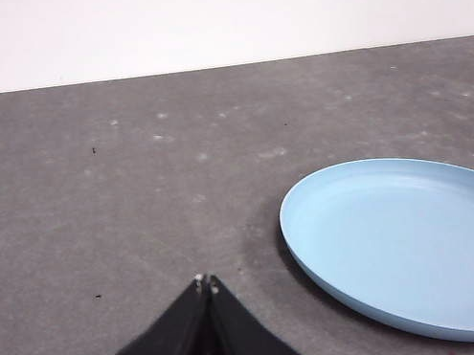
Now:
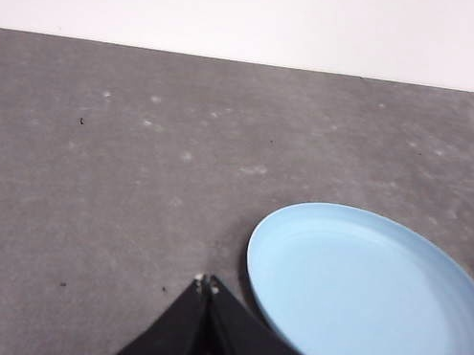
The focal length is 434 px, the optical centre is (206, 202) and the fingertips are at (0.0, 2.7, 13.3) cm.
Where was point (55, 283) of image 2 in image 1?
[89, 297]
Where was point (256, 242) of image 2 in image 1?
[287, 215]
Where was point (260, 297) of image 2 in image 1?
[307, 264]
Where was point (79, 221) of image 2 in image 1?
[105, 236]
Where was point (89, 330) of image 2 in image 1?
[131, 332]
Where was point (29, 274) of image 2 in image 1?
[62, 293]
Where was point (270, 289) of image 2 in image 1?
[316, 254]
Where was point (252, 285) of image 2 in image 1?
[295, 256]
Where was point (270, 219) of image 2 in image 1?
[296, 190]
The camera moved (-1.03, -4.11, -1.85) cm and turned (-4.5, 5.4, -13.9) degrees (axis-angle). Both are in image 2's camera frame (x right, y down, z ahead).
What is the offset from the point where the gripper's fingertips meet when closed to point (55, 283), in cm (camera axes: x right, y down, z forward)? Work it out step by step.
Same point in image 1: (89, 297)
Lens distortion: small
With the camera's turn undone = (89, 297) rotated by (4.5, -5.4, 13.9) degrees = (30, 228)
Disparity in y = 228 - 283 = -55 px
Pixels from centre = 228 - 202 = 26 px
Depth = (focal length · move down - pixels from centre · move ahead) / disparity = (434 · (-4.11) - 26 · (-1.85)) / (-55) = (-1783.74 - (-48.1)) / (-55) = -1735.64 / (-55) = 31.6 cm
Right of the camera = (x - centre x) · depth / focal length = (55 - 206) · 31.6 / 434 = -11.0 cm
Down from the camera = (y - centre y) · depth / focal length = (283 - 202) · 31.6 / 434 = 5.9 cm
Offset = (right, down, depth) - fingertips = (-11.0, 5.9, 31.6) - (0.0, 2.7, 13.3) = (-11.0, 3.2, 18.3) cm
Between the fingers? no
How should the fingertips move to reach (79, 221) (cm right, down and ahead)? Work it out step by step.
Same point in image 1: (105, 236)
Lens distortion: small
With the camera's turn undone = (105, 236) rotated by (4.5, -5.4, 13.9) degrees = (60, 172)
Disparity in y = 172 - 221 = -49 px
Pixels from centre = 172 - 202 = -30 px
Depth = (focal length · move down - pixels from centre · move ahead) / disparity = (434 · (-4.11) - (-30) · (-1.85)) / (-49) = (-1783.74 - 55.5) / (-49) = -1839.24 / (-49) = 37.5 cm
Right of the camera = (x - centre x) · depth / focal length = (79 - 206) · 37.5 / 434 = -11.0 cm
Down from the camera = (y - centre y) · depth / focal length = (221 - 202) · 37.5 / 434 = 1.6 cm
Offset = (right, down, depth) - fingertips = (-11.0, 1.6, 37.5) - (0.0, 2.7, 13.3) = (-11.0, -1.1, 24.2) cm
Between the fingers? no
